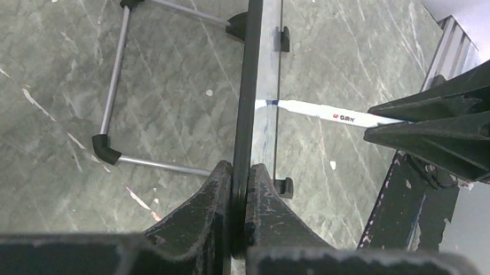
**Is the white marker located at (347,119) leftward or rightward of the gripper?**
Right, no doubt.

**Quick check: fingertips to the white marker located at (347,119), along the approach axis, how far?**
Close to 9.1 centimetres.

